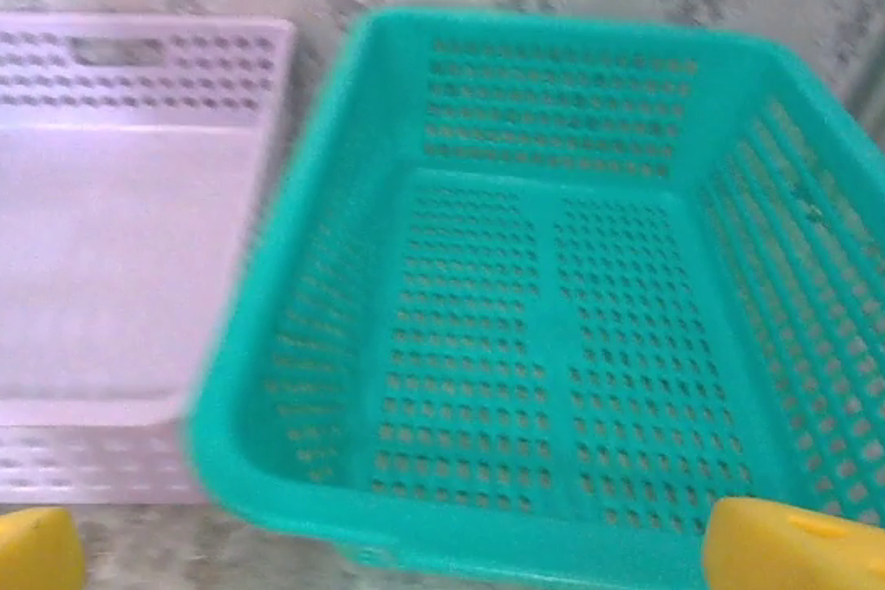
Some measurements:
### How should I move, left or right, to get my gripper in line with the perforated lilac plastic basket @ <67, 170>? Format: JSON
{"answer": "left"}

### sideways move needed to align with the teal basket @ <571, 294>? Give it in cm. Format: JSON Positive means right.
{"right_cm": 10.5}

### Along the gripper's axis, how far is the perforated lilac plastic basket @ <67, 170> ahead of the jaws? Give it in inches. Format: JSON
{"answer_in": 14.4}

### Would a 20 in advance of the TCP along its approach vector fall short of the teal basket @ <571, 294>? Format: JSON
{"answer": false}

